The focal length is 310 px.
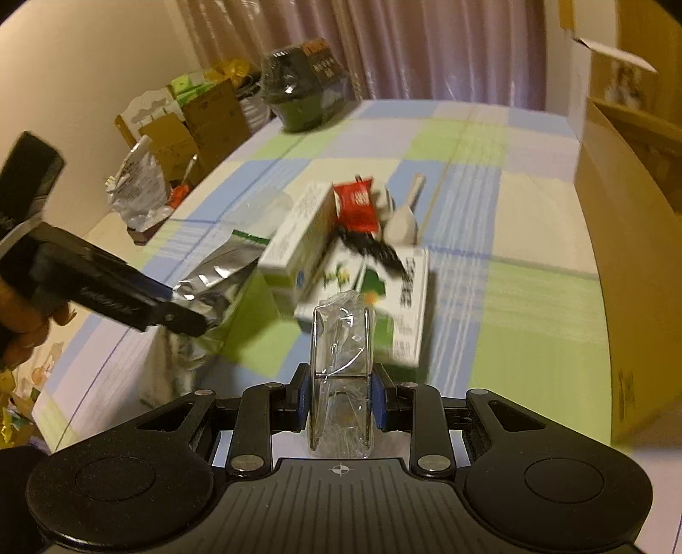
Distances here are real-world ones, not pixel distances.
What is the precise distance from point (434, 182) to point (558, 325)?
23.6 cm

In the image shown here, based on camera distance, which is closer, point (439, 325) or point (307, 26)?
point (439, 325)

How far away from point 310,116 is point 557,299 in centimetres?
52.3

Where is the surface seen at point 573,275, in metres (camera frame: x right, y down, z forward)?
(0.223, -0.019, 0.245)

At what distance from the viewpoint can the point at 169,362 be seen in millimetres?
221

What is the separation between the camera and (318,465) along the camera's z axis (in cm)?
5.8

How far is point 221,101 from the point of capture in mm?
1103

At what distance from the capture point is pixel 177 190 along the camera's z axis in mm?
1033

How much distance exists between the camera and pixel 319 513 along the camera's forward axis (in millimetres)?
45

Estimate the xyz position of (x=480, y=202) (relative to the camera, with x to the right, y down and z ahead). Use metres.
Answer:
(0.164, -0.108, 0.334)

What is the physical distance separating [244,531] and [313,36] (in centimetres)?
165.0

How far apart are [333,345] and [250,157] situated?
528 mm

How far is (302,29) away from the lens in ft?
3.62

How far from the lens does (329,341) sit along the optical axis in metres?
0.14

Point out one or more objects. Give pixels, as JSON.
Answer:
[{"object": "clear plastic box", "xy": [341, 375]}]

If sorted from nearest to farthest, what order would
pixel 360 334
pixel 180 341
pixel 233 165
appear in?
pixel 360 334 → pixel 180 341 → pixel 233 165

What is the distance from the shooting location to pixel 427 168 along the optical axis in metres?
0.40

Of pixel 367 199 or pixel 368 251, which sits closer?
pixel 368 251
